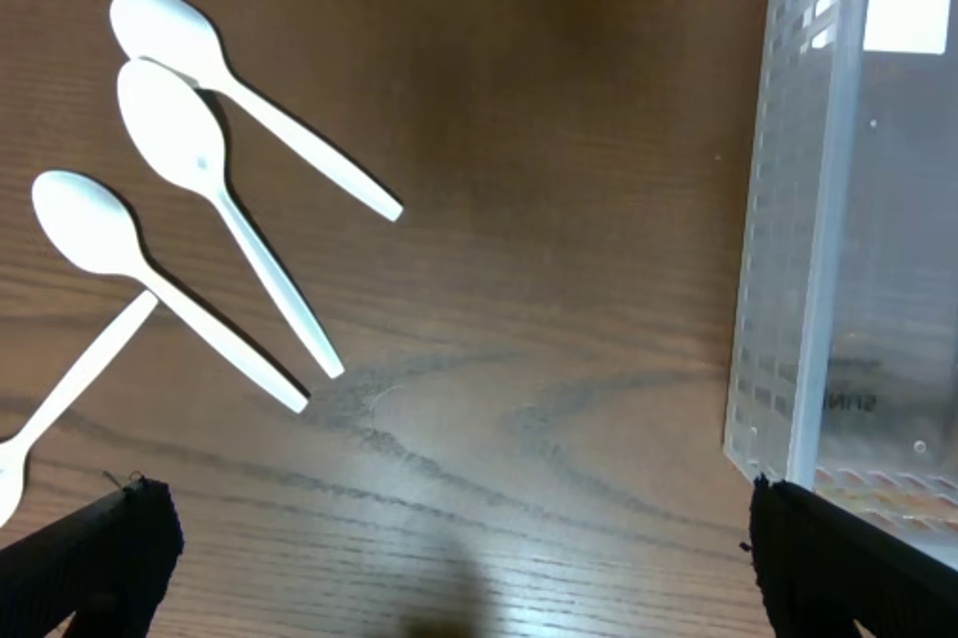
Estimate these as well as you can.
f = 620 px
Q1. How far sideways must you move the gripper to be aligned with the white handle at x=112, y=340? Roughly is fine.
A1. left by 165 millimeters

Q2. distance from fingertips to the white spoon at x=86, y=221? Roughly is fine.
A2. roughly 270 millimeters

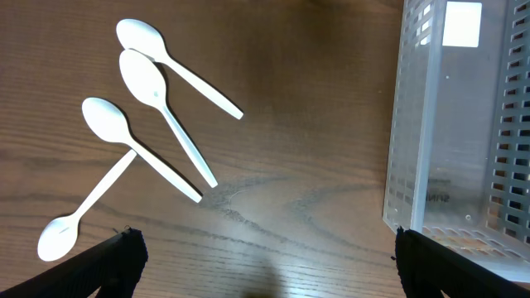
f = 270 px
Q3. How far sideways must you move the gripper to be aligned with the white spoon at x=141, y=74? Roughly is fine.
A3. left by 132 millimeters

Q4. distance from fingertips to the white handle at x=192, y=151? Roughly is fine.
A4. roughly 213 millimeters

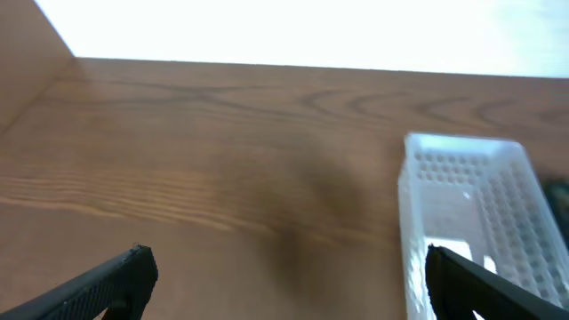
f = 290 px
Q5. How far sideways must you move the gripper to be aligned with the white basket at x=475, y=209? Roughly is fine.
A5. right by 247 millimeters

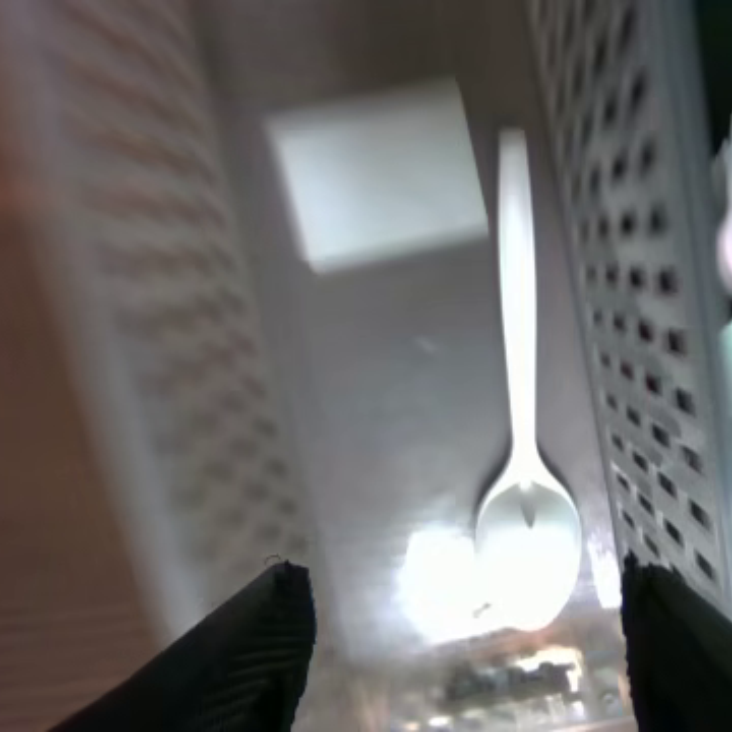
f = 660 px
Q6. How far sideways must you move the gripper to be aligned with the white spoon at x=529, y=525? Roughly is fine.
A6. right by 25 millimeters

